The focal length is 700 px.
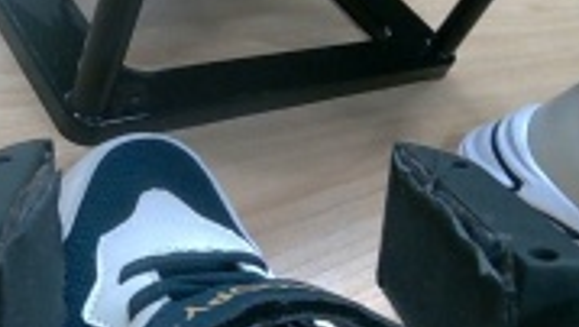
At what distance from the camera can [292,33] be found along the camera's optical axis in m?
0.423

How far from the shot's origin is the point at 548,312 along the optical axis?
8.2 centimetres

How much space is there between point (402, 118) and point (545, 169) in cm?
8.5

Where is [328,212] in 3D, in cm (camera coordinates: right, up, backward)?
(1.7, -2.3, -33.0)

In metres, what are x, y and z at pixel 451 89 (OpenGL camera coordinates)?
(0.097, 0.045, -0.456)

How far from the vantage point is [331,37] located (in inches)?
17.31

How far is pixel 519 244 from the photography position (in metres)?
0.085

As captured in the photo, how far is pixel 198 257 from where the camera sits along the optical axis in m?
0.199

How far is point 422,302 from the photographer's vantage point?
0.104 m

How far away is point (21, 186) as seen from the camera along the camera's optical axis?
89mm

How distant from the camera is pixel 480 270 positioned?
0.088 meters

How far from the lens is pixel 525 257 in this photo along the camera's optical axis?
0.271 feet

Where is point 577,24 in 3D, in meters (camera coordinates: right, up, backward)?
(0.226, 0.110, -0.613)

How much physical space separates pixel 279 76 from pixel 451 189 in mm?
274
